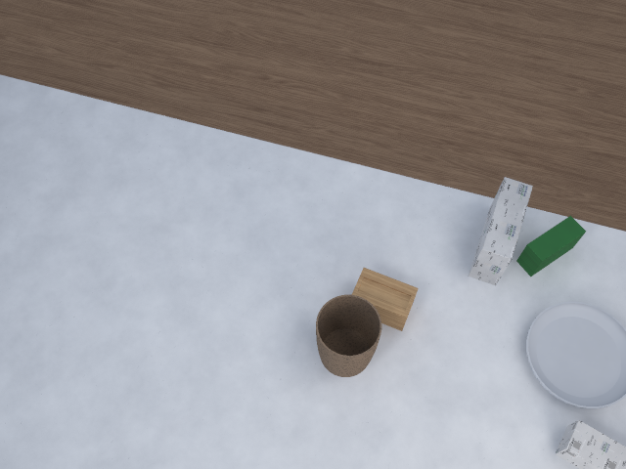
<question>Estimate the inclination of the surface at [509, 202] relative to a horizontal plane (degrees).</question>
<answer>~0°.</answer>
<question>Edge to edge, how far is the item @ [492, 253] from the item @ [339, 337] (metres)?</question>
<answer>~0.200 m.</answer>
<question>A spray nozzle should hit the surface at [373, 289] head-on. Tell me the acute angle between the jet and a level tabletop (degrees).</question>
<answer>~90°.</answer>
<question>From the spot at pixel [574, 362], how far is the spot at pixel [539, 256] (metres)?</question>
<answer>~0.173 m.</answer>
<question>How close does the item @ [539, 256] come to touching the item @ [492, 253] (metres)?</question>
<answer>~0.022 m.</answer>
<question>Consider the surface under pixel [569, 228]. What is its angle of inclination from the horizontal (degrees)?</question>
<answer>~0°.</answer>
